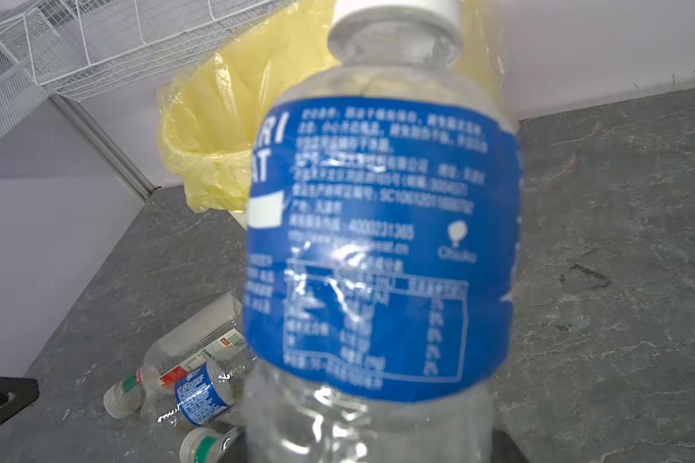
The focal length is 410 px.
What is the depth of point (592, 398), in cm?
36.8
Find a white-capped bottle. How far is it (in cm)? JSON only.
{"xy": [384, 161], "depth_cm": 6.6}
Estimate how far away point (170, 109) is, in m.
0.34
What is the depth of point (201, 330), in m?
0.52
